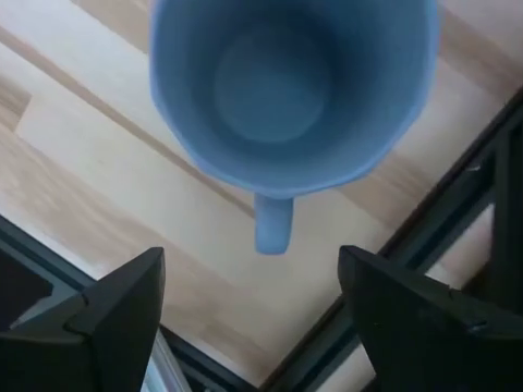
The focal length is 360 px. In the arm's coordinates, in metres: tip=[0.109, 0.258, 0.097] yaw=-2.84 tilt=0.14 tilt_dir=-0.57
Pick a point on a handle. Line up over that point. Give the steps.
Handle: pixel (274, 208)
Where the gripper would land: (252, 231)
Gap right in the picture ≈ 0.007 m
Gap up in the picture ≈ 0.010 m
Picture right, in the arm's axes = (cos(yaw), sin(yaw)) = (cos(-2.84), sin(-2.84)) = (-0.955, -0.297)
Picture up, in the arm's axes = (-sin(yaw), cos(yaw)) = (0.297, -0.955)
Move = gap right × picture right + gap up × picture up = 0.007 × (-0.955, -0.297) + 0.010 × (0.297, -0.955) = (-0.004, -0.012) m
Goal = tip + move = (0.109, 0.258) + (-0.004, -0.012) = (0.105, 0.246) m
Distance to move = √((-0.004)² + (-0.012)²) = 0.013 m
Already lined up (within 0.02 m)? 0.013 < 0.02, so yes
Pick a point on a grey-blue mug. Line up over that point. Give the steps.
Grey-blue mug: pixel (290, 77)
Where the gripper would land: (252, 231)
Gap right in the picture ≈ 0.019 m
Gap up in the picture ≈ 0.061 m
Picture right, in the arm's axes = (cos(yaw), sin(yaw)) = (cos(-2.84), sin(-2.84)) = (-0.955, -0.297)
Picture up, in the arm's axes = (-sin(yaw), cos(yaw)) = (0.297, -0.955)
Move = gap right × picture right + gap up × picture up = 0.019 × (-0.955, -0.297) + 0.061 × (0.297, -0.955) = (0.000, -0.064) m
Goal = tip + move = (0.109, 0.258) + (0.000, -0.064) = (0.109, 0.194) m
Distance to move = √(0.000² + (-0.064)²) = 0.064 m
Already lined up (within 0.02 m)? 0.064 ≥ 0.02, so no
